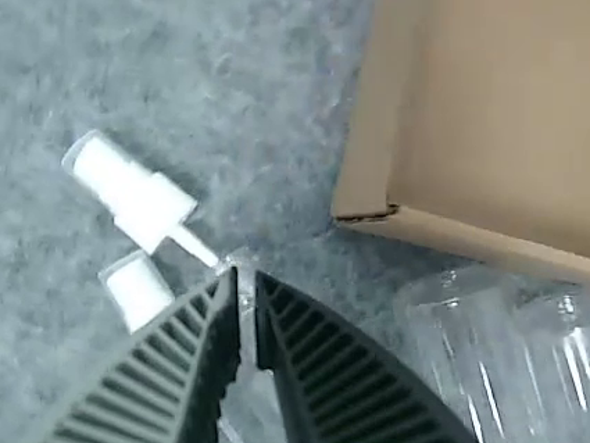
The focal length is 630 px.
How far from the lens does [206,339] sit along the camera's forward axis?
11.1 cm

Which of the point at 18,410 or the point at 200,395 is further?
the point at 18,410

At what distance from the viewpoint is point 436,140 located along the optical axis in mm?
232

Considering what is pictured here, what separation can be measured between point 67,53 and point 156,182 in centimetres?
5.2

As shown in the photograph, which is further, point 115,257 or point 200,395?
point 115,257

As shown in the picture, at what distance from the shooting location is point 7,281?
0.200 metres

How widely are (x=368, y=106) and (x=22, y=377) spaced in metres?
0.140

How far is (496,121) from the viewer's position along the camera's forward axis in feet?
0.778

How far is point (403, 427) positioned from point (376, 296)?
13.4cm

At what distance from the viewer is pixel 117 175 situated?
202 mm

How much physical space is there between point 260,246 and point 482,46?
11.4 cm

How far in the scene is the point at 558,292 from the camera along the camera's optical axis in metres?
0.235

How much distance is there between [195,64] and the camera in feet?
0.704

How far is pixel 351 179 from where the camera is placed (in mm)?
204

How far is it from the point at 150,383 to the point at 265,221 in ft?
0.393

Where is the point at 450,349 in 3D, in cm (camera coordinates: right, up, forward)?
(5.7, -4.6, 22.7)

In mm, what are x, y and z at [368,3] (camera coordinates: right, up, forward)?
(27, 80, 229)

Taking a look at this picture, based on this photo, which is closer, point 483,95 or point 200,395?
point 200,395

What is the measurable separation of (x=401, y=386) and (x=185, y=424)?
0.110ft

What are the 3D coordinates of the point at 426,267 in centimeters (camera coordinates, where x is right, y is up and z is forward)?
(4.8, -1.7, 22.6)

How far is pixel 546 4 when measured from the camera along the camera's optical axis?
0.244 metres
